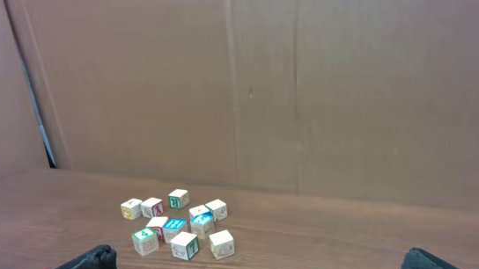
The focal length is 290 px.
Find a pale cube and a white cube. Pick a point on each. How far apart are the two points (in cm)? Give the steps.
Pale cube: at (146, 241), depth ≈ 46.0 cm
White cube: at (185, 245), depth ≈ 43.4 cm
Gap across the image ≈ 7.0 cm
Depth gap = 46.0 − 43.4 = 2.6 cm
Straight-line distance = √(gap across the image² + depth gap²) = √(7.0² + 2.6²) = 7.5 cm
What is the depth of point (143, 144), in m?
0.79
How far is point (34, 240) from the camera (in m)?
0.52
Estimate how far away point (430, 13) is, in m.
0.46
